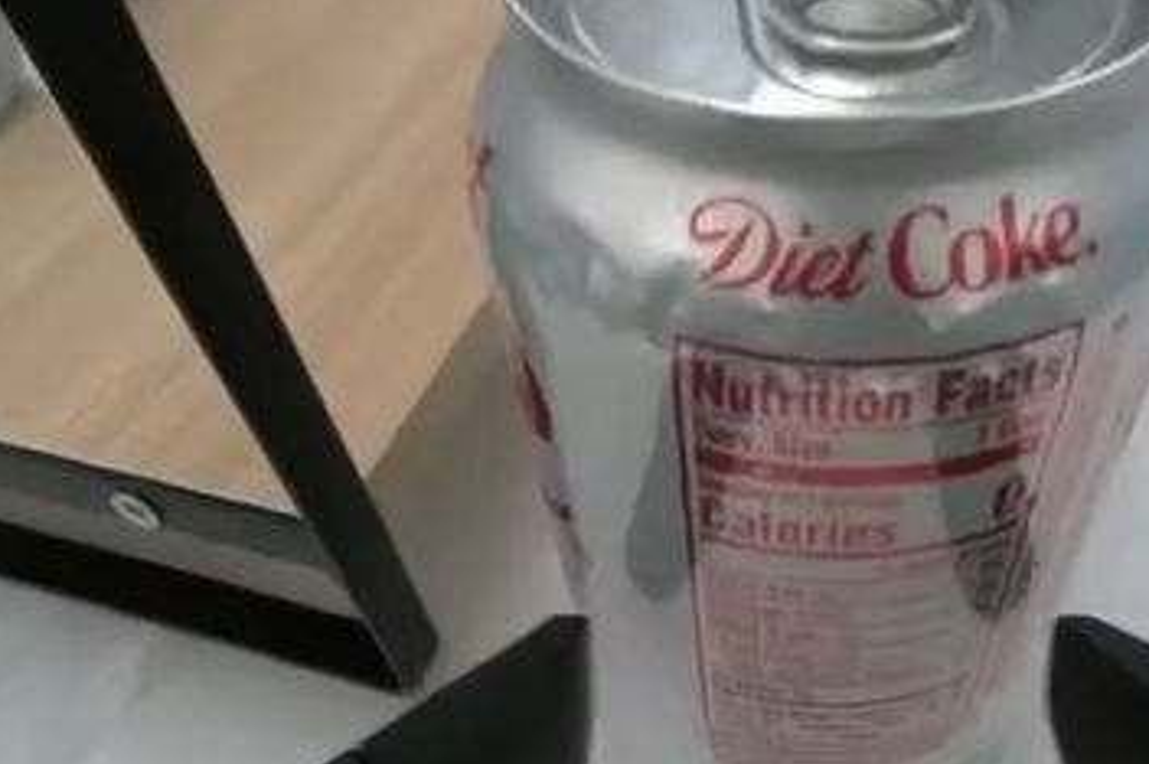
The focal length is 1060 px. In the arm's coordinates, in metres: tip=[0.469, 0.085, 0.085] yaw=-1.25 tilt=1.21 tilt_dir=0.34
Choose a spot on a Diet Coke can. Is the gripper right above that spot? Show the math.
Diet Coke can: at (850, 373)
Spot straight below the gripper: (822, 667)
Error right in the picture ≈ 0.001 m
Error up in the picture ≈ -0.003 m
Picture right, in the arm's axes = (cos(yaw), sin(yaw)) = (cos(-1.25), sin(-1.25)) = (0.315, -0.949)
Picture up, in the arm's axes = (-sin(yaw), cos(yaw)) = (0.949, 0.315)
Move = error right * picture right + error up * picture up = 0.001 * (0.315, -0.949) + (-0.003) * (0.949, 0.315) = (-0.003, -0.002) m
Target = tip + move = (0.469, 0.085) + (-0.003, -0.002) = (0.466, 0.083) m
Length of the move = sqrt((-0.003)^2 + (-0.002)^2) = 0.004 m
Lined up (within 0.02 m)? 0.004 < 0.02, so yes
